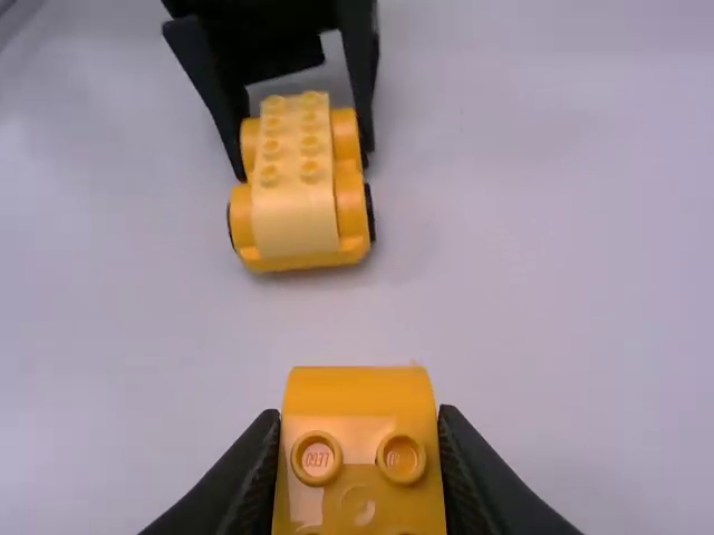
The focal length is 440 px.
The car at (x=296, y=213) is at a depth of 0.17 m.
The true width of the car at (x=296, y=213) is 0.05 m.
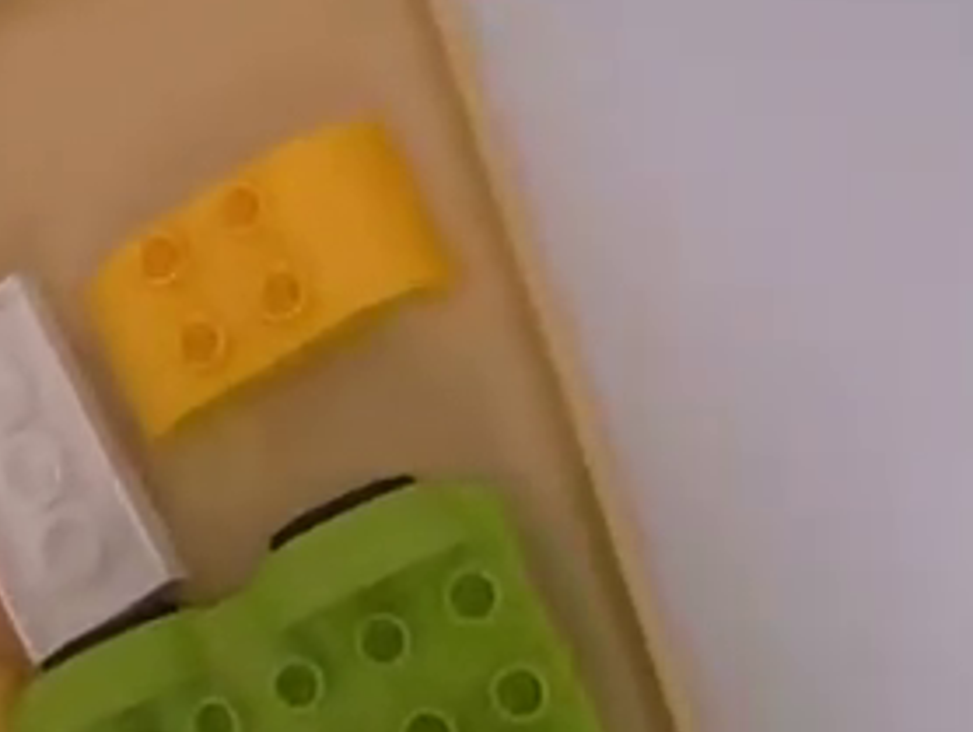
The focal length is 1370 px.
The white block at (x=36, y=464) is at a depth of 0.25 m.
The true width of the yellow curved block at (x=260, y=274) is 0.03 m.
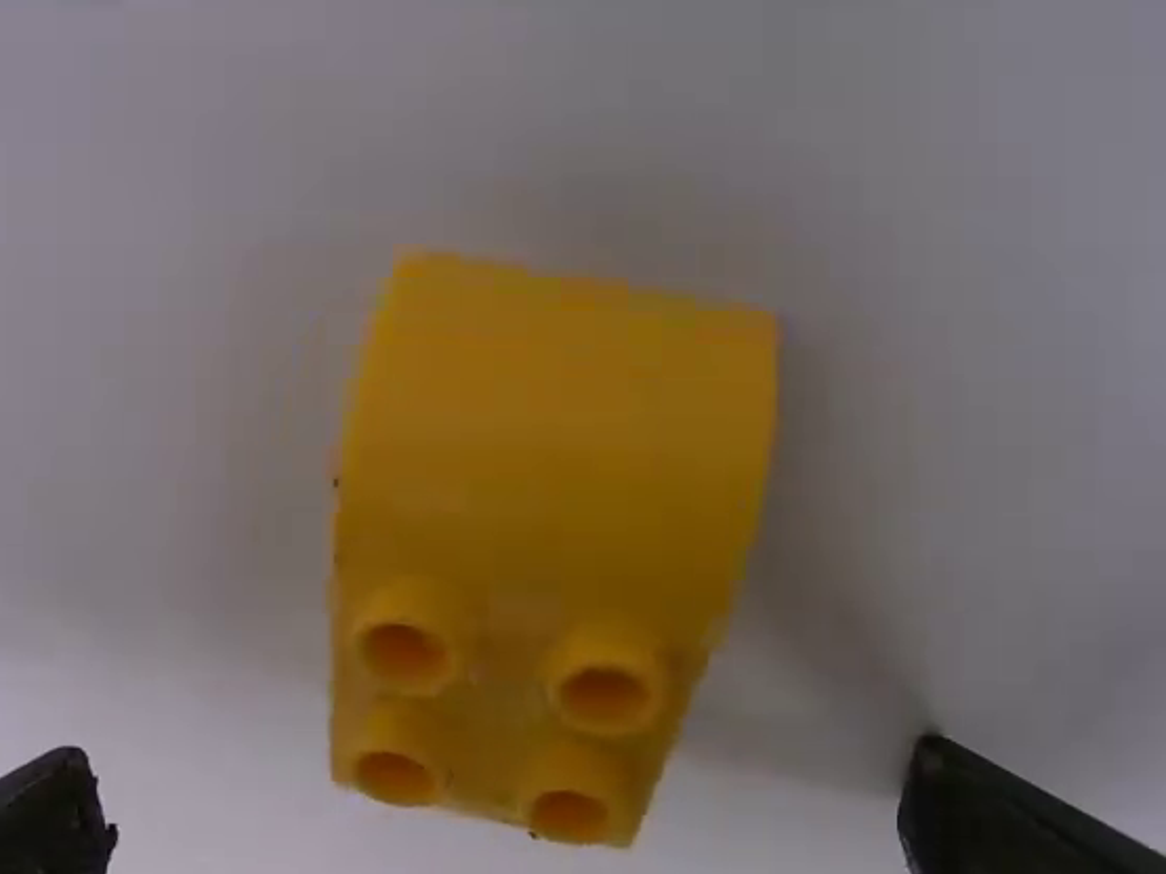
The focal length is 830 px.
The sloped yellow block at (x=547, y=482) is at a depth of 0.06 m.
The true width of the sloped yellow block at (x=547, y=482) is 0.03 m.
